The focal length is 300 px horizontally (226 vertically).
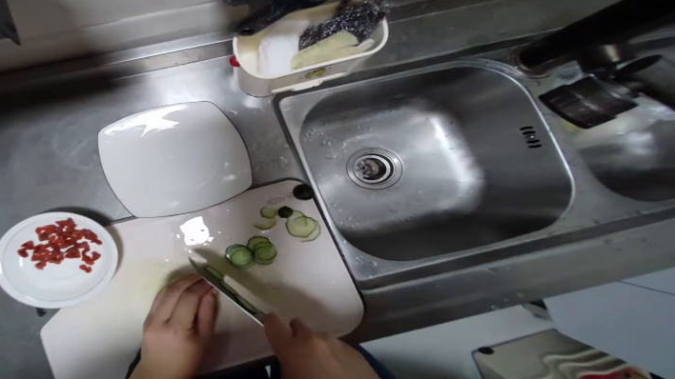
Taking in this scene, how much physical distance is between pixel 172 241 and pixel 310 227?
17.9cm

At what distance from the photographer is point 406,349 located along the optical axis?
4.860 feet

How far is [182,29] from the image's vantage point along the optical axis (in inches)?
11.66

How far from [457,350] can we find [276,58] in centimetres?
171.2

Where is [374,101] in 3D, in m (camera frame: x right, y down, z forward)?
(0.066, -0.225, 0.619)

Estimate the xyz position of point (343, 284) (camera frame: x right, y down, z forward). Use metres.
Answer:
(0.001, 0.156, 0.425)

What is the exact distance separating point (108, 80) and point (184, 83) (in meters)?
0.100

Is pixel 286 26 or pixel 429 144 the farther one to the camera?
pixel 429 144

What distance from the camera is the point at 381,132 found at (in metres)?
0.667

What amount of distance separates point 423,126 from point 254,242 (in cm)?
48.2

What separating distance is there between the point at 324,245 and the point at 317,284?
0.211ft

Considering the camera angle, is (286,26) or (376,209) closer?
(286,26)

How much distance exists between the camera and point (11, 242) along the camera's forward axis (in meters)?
0.267

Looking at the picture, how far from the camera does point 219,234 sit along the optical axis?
369 millimetres

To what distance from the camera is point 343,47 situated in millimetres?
351

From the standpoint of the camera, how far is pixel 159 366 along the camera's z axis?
0.271 metres

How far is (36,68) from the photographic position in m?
0.246

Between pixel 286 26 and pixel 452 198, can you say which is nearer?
pixel 286 26

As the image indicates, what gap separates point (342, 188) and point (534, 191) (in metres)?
0.289

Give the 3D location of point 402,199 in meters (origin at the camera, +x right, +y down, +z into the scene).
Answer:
(0.116, 0.022, 0.690)

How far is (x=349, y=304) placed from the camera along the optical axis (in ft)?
1.406
